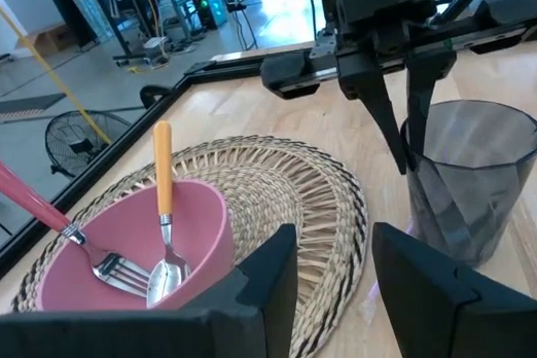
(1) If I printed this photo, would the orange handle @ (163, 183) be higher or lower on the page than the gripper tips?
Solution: higher
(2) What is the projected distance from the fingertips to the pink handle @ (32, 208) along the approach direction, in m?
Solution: 0.148 m
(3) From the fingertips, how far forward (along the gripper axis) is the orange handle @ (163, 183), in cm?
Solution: 19.0 cm
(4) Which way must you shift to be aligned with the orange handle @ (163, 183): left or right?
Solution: left
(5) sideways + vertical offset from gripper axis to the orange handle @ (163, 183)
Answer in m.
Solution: left: 0.140 m and down: 0.057 m
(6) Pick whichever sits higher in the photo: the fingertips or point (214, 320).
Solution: the fingertips
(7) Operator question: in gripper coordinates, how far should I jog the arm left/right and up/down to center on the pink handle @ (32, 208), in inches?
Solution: left: 9.1 in and down: 2.5 in
